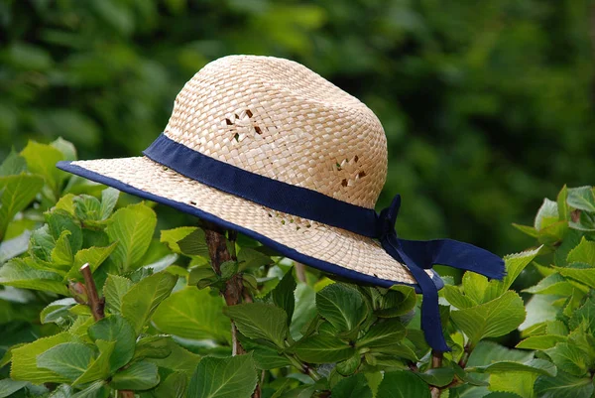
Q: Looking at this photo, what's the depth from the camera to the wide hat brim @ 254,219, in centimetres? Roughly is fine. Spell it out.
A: Ninety-eight centimetres
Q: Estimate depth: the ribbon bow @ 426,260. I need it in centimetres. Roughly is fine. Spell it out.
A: One hundred seven centimetres
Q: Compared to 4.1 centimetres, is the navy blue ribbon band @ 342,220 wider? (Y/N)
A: N
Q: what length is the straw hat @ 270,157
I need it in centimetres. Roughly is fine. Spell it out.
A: Thirty-two centimetres
